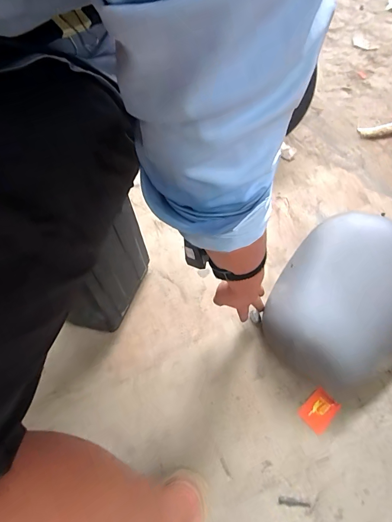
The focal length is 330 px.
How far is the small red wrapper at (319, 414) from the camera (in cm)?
59.6
